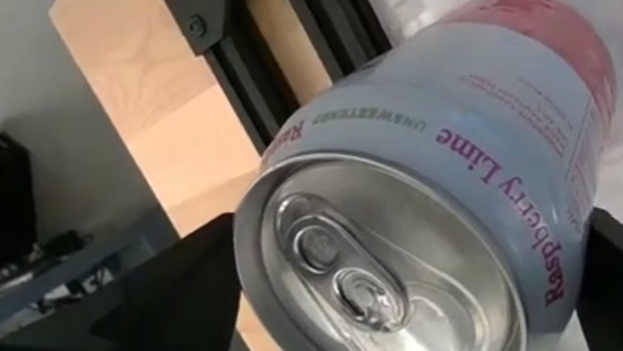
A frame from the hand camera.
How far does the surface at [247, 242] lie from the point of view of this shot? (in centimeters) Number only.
9.9

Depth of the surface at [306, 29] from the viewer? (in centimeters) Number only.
20.1

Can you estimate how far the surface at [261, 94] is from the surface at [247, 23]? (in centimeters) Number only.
3.2

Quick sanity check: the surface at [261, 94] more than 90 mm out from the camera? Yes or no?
Yes.

